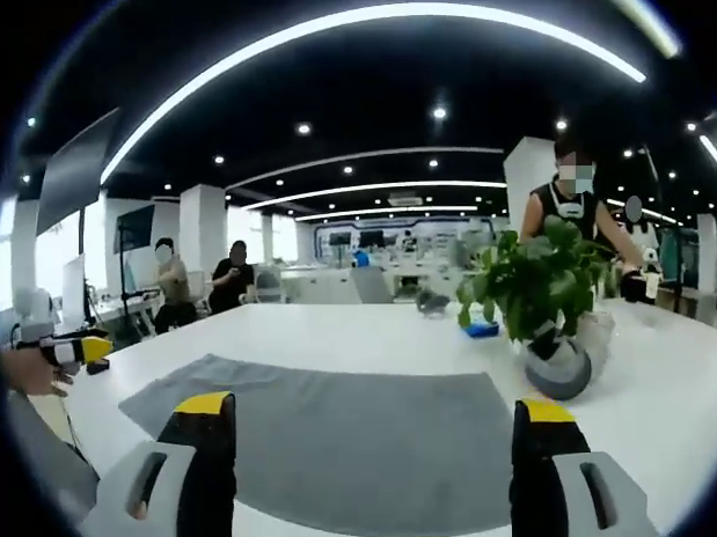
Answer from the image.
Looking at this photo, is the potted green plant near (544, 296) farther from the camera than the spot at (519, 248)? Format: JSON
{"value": false}

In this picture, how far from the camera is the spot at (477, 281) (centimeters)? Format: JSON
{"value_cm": 53.7}

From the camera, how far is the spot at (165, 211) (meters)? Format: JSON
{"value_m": 3.416}

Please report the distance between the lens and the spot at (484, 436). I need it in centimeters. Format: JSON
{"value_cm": 23.6}

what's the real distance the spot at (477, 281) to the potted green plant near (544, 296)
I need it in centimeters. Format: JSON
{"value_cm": 20.5}

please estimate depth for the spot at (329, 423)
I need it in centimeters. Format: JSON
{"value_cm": 30.9}

